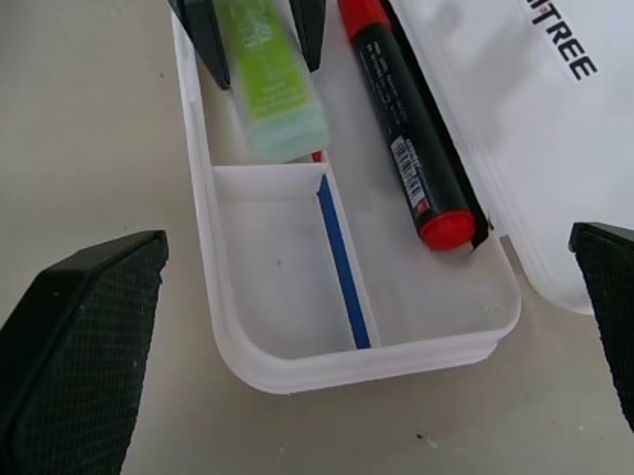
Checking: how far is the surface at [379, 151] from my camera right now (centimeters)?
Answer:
22.8 centimeters
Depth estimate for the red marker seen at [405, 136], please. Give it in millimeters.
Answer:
205 millimeters
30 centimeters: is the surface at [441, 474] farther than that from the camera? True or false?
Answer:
false
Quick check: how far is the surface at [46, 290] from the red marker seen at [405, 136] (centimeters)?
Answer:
15.1 centimeters
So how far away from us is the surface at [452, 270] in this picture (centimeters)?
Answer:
20.4 centimeters
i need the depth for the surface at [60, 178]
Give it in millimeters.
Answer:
201 millimeters
